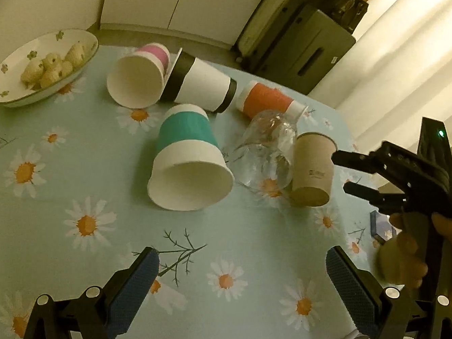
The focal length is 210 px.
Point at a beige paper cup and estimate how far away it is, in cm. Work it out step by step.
Pixel: (313, 150)
Edges: (293, 167), (333, 172)
Apparent span = sqrt((333 - 293)^2 + (172 - 167)^2) = 40 px
Physical span ≈ 5.3 cm
Distance = focal length * physical span / apparent span = 210 * 5.3 / 40 = 27.8 cm
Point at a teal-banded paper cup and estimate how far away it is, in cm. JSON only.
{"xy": [191, 177], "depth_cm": 16.9}
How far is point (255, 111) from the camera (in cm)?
28.3
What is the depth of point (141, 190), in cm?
18.9
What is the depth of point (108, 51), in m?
0.244
